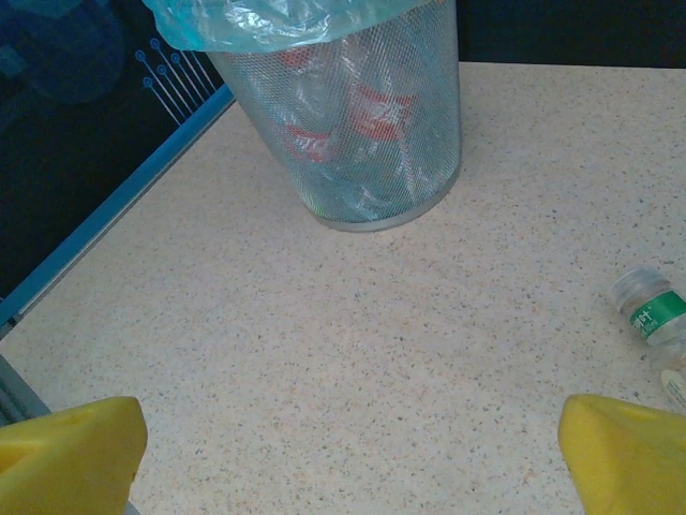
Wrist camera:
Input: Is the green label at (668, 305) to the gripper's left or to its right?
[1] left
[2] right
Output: 2
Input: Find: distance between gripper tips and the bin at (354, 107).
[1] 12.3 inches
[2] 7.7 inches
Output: 1
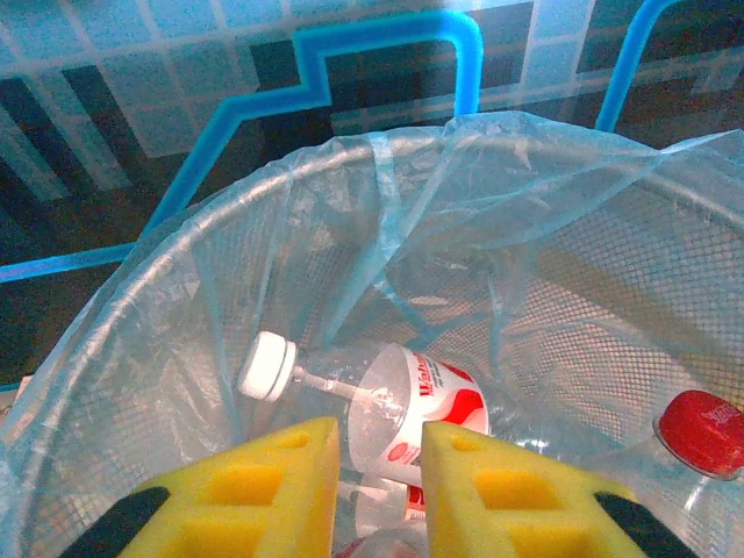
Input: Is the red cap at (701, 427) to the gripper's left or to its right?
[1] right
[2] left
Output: 1
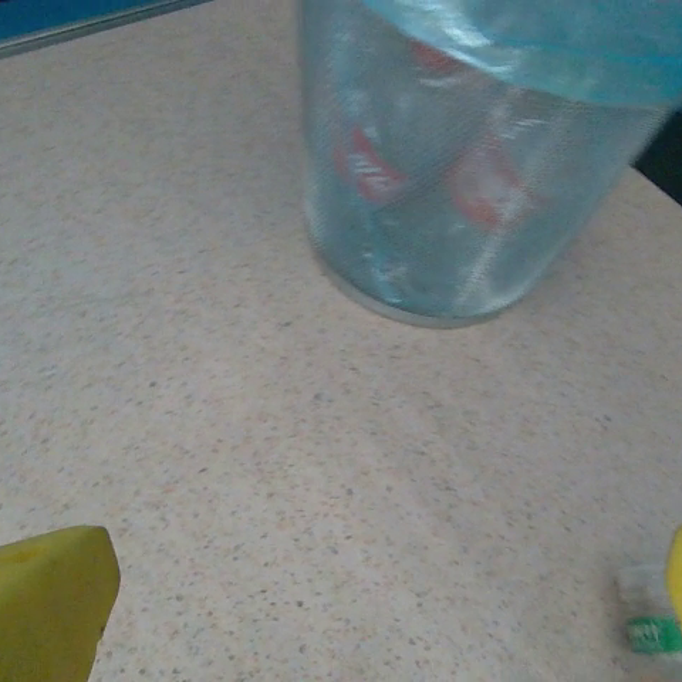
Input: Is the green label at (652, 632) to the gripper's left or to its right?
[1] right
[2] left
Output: 1
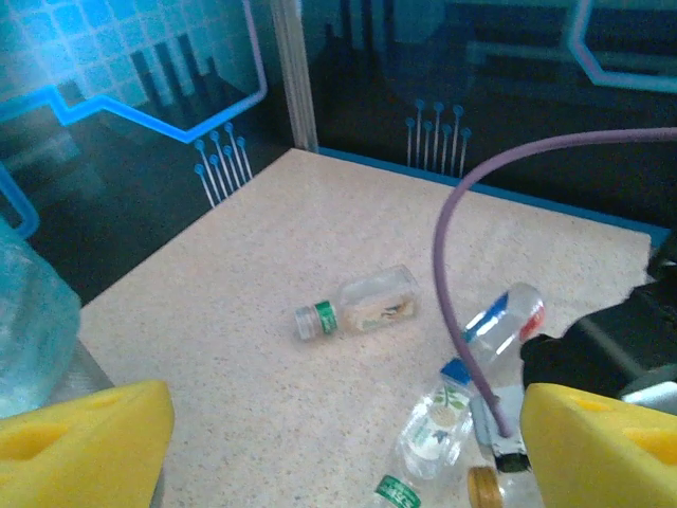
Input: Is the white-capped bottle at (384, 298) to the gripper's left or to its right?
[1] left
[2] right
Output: 2
